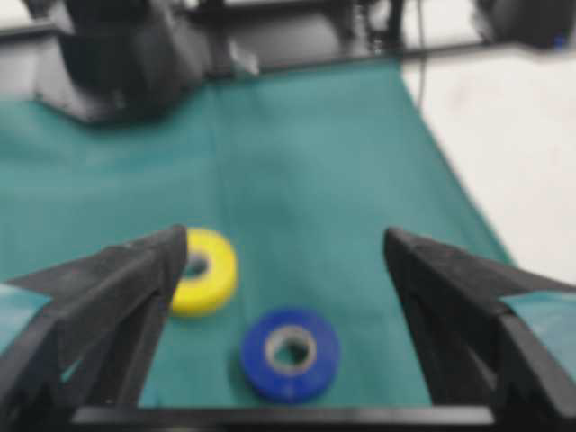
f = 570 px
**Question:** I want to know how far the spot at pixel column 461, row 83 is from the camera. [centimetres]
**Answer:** ~69.5 centimetres

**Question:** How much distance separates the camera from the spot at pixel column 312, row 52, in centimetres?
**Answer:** ~73.9 centimetres

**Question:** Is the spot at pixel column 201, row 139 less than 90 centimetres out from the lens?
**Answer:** yes

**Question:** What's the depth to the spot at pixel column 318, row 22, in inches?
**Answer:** ~31.1 inches

